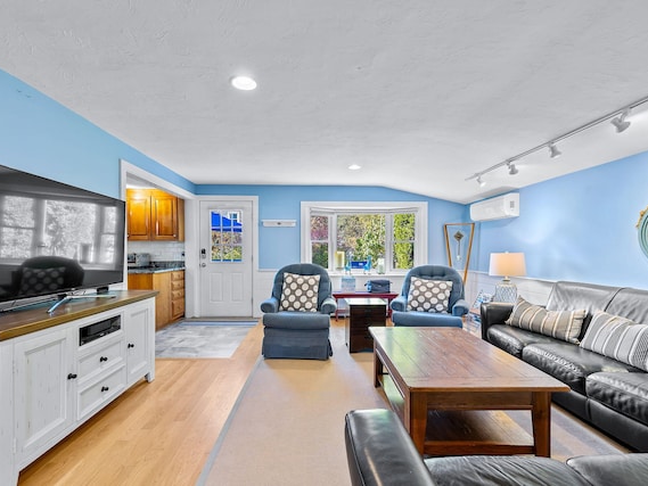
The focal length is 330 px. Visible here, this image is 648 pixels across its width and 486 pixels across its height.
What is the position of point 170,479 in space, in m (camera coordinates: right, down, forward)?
(-0.78, 1.19, 1.64)

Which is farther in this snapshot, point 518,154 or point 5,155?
point 518,154

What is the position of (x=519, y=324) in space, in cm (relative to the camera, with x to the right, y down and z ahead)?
(182, 76, 310)

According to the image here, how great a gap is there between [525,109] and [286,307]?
9.55 feet

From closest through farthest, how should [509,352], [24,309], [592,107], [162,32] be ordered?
1. [162,32]
2. [24,309]
3. [592,107]
4. [509,352]

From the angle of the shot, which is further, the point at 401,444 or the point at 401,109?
the point at 401,109

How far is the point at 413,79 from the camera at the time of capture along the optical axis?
6.84 ft

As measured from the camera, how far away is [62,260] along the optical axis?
2109 mm

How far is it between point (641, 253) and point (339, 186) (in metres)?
3.81

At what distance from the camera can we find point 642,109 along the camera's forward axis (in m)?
2.25

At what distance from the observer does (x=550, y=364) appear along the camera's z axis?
7.69 feet

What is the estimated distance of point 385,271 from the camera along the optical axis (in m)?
5.73

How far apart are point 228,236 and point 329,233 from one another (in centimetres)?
172

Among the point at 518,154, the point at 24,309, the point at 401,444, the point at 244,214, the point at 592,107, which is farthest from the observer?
the point at 244,214

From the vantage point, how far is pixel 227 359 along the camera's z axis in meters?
3.41

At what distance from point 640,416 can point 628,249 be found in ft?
5.68

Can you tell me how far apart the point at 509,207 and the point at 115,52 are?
442cm

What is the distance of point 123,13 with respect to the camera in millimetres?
1484

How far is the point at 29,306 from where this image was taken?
1.99 metres

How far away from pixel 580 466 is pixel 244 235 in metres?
4.95

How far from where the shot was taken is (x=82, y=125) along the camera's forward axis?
8.65ft

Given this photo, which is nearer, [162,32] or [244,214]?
[162,32]

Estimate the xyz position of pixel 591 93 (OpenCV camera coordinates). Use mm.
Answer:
(1718, -959, 2144)
